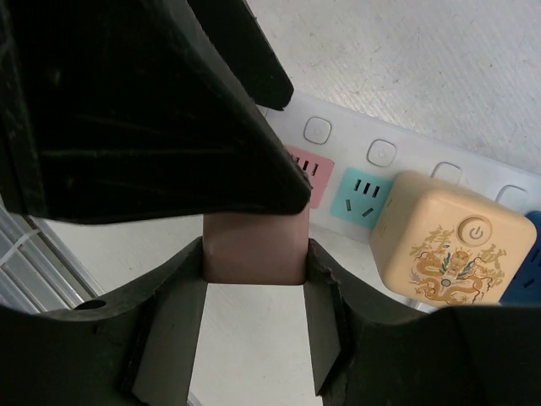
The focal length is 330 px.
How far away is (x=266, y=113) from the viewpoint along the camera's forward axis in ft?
0.691

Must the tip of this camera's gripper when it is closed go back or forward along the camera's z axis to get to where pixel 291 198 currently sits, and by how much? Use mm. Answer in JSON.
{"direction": "back", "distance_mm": 38}

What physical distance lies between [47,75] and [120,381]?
6.4 cm

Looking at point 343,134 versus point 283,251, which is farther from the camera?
point 343,134

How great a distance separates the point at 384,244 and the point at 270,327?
5.66 inches

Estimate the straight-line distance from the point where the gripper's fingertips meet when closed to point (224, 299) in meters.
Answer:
0.148

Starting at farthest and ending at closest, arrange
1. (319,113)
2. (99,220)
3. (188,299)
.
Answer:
(319,113) → (188,299) → (99,220)

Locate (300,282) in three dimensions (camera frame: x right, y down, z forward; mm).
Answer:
(11, 29, 128)

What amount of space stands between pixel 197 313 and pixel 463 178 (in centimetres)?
17.5

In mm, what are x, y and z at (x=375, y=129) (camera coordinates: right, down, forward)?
(64, -48, 203)

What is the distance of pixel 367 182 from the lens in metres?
0.211

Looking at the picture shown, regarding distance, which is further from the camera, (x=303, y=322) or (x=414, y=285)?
(x=303, y=322)

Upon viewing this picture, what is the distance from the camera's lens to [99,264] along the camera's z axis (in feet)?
0.951

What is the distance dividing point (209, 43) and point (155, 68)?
14 mm

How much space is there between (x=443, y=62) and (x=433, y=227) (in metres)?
0.127

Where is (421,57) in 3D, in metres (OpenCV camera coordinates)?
(0.099, -0.099, 0.216)

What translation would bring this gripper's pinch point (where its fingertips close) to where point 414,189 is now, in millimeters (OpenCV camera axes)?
(79, -26, 17)

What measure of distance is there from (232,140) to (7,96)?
1.98 inches

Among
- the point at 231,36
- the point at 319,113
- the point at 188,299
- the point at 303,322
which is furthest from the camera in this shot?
the point at 303,322

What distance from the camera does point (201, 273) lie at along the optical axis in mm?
128

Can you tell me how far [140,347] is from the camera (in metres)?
0.068

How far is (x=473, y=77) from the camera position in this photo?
8.44 inches

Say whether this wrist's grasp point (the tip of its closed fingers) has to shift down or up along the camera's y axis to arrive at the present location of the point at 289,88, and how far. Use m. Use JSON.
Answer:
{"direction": "up", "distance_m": 0.077}

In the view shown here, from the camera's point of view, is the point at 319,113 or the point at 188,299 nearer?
the point at 188,299

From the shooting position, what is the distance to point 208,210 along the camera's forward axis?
0.337ft

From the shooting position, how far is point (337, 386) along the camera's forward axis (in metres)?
0.079

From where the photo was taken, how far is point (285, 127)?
0.211m
